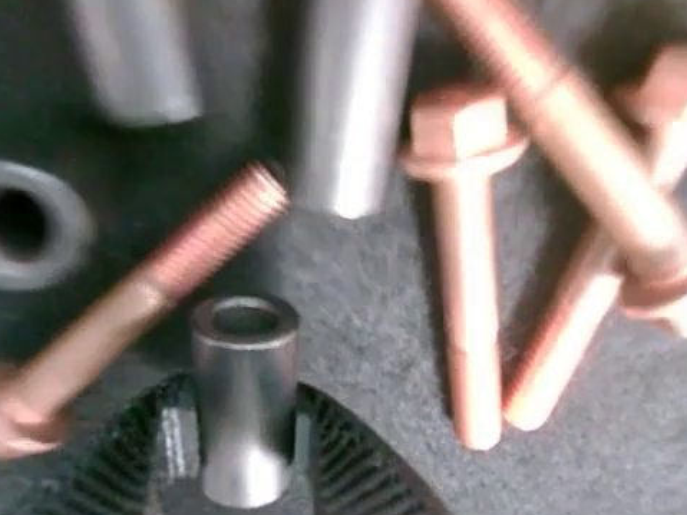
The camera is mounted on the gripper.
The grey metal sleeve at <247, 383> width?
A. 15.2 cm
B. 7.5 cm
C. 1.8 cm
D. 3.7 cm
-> C.
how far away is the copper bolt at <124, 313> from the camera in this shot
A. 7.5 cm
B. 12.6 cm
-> B.
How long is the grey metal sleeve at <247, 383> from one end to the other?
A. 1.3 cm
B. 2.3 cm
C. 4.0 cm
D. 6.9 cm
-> C.
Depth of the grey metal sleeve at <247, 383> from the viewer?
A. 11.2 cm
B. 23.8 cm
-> A.
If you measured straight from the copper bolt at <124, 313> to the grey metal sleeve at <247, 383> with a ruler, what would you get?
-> 3.0 cm
